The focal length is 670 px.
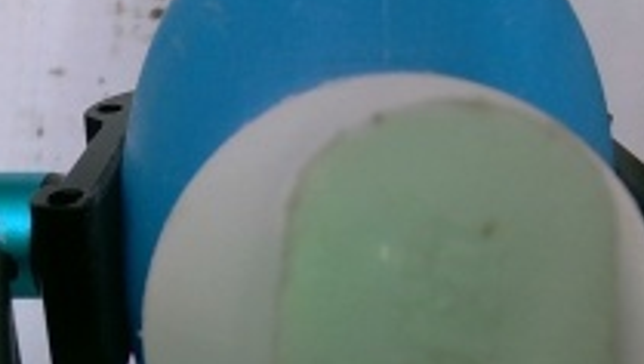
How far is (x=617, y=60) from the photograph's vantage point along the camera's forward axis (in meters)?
0.318

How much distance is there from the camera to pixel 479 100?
0.205 feet

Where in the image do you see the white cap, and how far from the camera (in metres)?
(399, 276), 0.061 metres

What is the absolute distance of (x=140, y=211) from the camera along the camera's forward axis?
0.085 metres

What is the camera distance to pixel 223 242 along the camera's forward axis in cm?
6.4

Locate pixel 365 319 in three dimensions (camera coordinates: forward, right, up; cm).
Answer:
(6.1, 0.4, -1.2)

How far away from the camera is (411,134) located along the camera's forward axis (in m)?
0.061

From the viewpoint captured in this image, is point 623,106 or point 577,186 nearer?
point 577,186

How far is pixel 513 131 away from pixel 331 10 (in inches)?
1.04

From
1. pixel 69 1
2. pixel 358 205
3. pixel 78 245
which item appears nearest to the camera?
pixel 358 205

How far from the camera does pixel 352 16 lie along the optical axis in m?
0.076

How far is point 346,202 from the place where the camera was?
0.199ft

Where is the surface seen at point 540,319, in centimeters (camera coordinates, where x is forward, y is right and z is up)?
(6.3, 2.0, -1.2)

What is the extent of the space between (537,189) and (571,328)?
0.013 meters

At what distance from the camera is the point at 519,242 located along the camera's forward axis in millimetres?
62

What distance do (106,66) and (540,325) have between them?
29.9 centimetres

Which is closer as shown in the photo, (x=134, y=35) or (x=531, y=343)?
(x=531, y=343)

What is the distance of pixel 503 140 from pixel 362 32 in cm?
2.2
